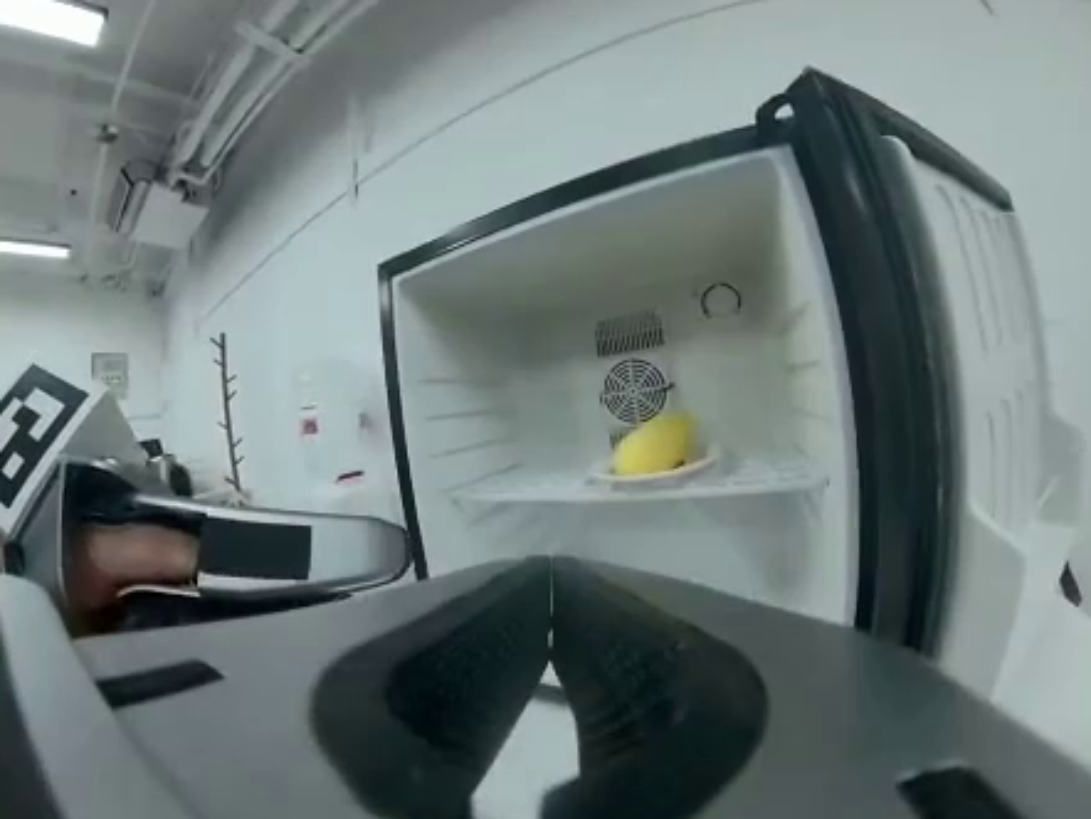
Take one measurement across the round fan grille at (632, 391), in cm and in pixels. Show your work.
Physical size ≈ 7.9 cm
Edge pixels: (611, 413), (656, 368)
Size in pixels = sqrt((656 - 611)^2 + (413 - 368)^2) = 64 px
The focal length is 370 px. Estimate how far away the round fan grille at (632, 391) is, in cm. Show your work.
Depth = focal length * physical size / size in pixels = 370 * 7.9 / 64 = 45.7 cm
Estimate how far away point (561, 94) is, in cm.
100.9
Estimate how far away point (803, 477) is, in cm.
24.3
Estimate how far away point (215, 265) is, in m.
2.15
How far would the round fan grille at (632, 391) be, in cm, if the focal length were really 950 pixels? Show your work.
Depth = focal length * physical size / size in pixels = 950 * 7.9 / 64 = 117.3 cm
